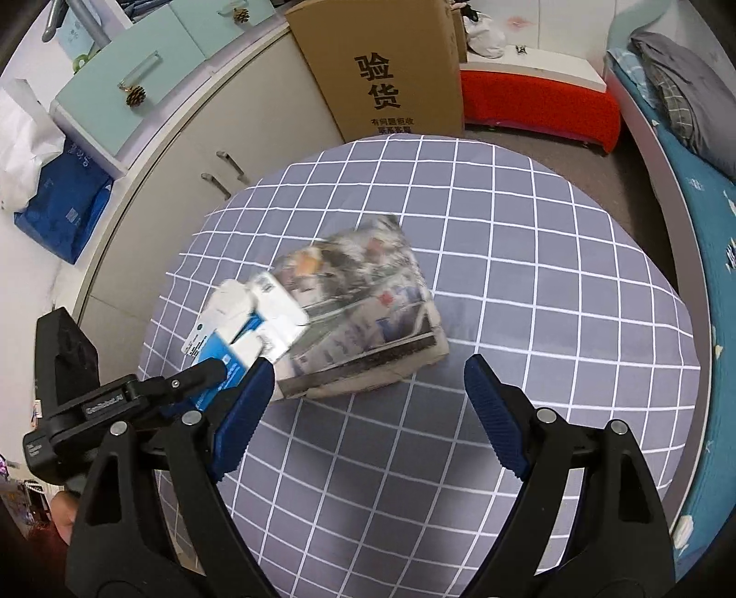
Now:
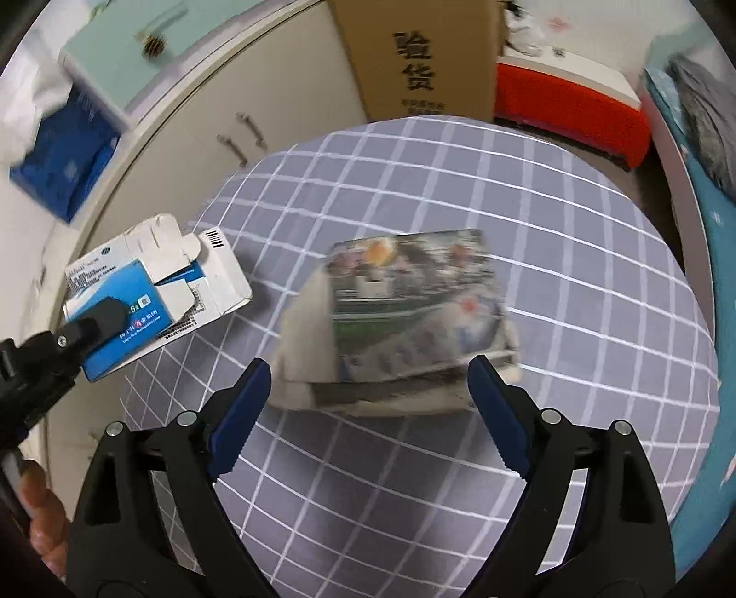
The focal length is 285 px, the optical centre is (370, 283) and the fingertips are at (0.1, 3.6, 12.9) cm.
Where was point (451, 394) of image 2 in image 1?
[387, 372]
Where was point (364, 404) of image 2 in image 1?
[314, 390]
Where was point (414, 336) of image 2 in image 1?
[346, 330]
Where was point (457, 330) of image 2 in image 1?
[379, 321]
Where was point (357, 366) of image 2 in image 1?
[306, 362]
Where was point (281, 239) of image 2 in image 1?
[250, 260]
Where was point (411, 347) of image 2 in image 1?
[346, 339]
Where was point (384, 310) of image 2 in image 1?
[320, 313]
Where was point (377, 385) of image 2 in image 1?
[322, 374]
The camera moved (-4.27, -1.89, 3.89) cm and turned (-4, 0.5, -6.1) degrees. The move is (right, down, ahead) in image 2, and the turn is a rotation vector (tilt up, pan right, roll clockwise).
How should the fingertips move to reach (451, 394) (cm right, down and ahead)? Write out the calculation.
Match in image 1: (387, 372)
Lens distortion: too large to triangulate
Estimated depth ≈ 14.9 cm
Right of the camera ≈ 4.7 cm
Down from the camera ≈ 6.4 cm
From the fingertips = (right, down, depth) - fingertips = (4.7, 6.4, 14.9) - (0.1, 3.6, 12.9) = (4.6, 2.8, 2.0) cm
Is that point where the fingertips would close? no
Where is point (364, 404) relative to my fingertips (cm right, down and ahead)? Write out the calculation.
Match in image 1: (314, 390)
Lens distortion: too large to triangulate
Estimated depth ≈ 15.4 cm
Right of the camera ≈ -0.3 cm
Down from the camera ≈ 7.0 cm
From the fingertips = (right, down, depth) - fingertips = (-0.3, 7.0, 15.4) - (0.1, 3.6, 12.9) = (-0.4, 3.4, 2.5) cm
Is that point where the fingertips would close? no
